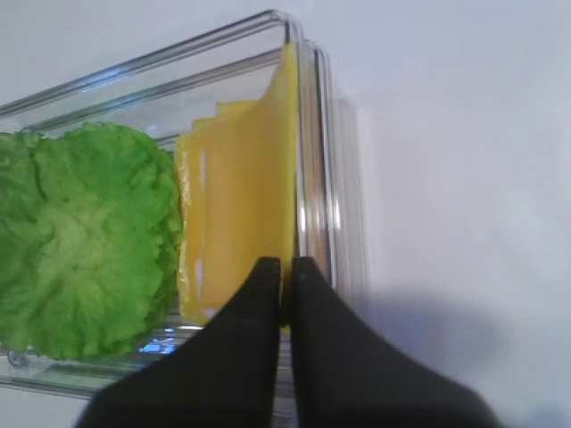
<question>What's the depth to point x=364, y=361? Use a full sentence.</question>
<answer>The camera is separated from point x=364, y=361 by 67 millimetres.</answer>
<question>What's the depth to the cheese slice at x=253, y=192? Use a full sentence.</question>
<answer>The camera is separated from the cheese slice at x=253, y=192 by 172 millimetres.</answer>
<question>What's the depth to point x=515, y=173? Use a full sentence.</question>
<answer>The camera is separated from point x=515, y=173 by 173 millimetres.</answer>
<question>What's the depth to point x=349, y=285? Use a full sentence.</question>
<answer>The camera is separated from point x=349, y=285 by 186 millimetres.</answer>
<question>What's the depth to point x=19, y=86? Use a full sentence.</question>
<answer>The camera is separated from point x=19, y=86 by 340 millimetres.</answer>
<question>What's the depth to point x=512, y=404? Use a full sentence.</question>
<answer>The camera is separated from point x=512, y=404 by 164 millimetres.</answer>
